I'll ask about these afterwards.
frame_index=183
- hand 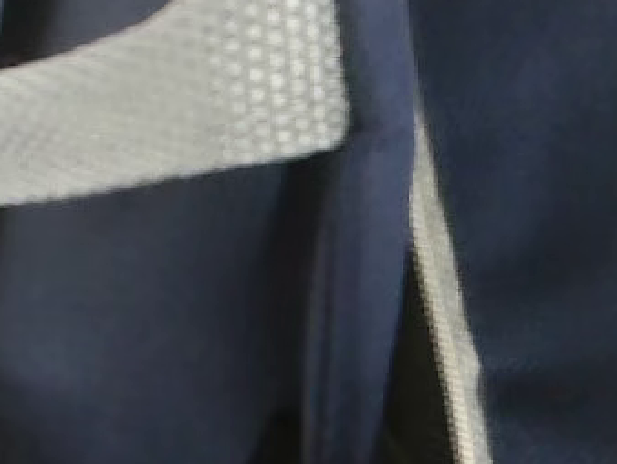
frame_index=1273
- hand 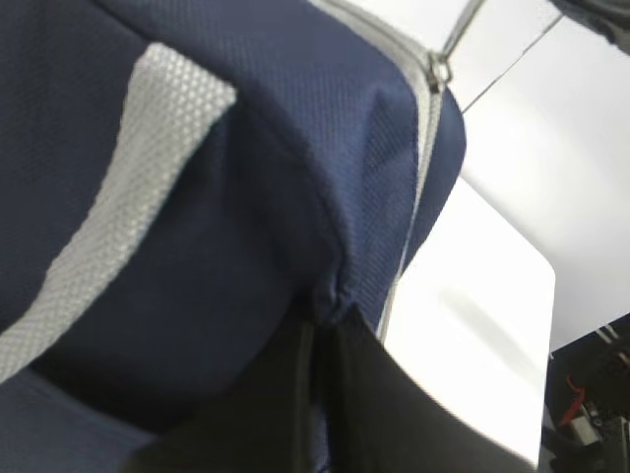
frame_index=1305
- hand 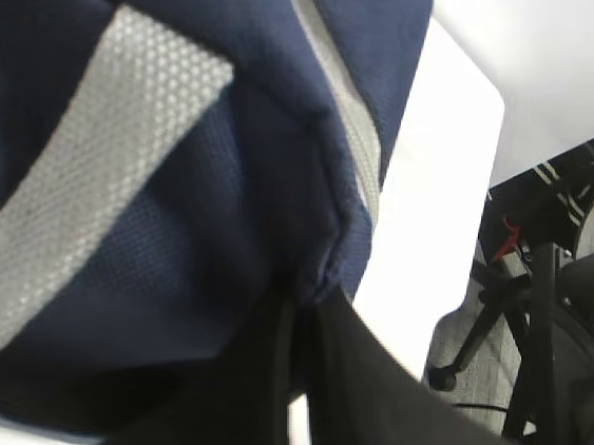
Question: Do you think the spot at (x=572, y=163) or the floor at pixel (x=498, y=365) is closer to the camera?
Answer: The spot at (x=572, y=163)

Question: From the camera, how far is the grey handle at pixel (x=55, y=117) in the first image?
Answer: 9.8 centimeters

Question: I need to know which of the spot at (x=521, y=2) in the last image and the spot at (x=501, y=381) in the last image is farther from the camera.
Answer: The spot at (x=501, y=381) in the last image

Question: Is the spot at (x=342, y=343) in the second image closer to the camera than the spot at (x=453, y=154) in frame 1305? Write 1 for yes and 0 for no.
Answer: 1

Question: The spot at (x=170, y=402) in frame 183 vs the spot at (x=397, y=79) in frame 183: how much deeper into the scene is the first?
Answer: 2.3 centimeters

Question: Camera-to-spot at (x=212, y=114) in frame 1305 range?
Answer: 10.6 centimeters

